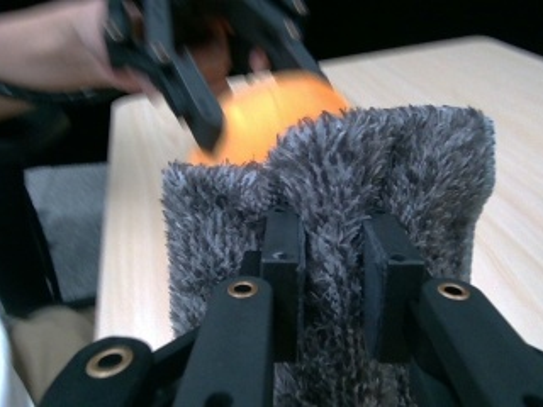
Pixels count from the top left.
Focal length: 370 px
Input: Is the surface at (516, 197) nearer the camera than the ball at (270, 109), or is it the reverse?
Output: The ball at (270, 109)
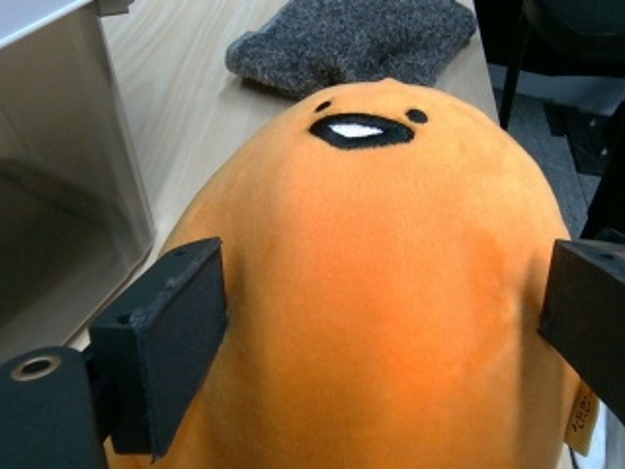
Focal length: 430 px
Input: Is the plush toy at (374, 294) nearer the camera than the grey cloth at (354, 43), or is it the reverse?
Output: The plush toy
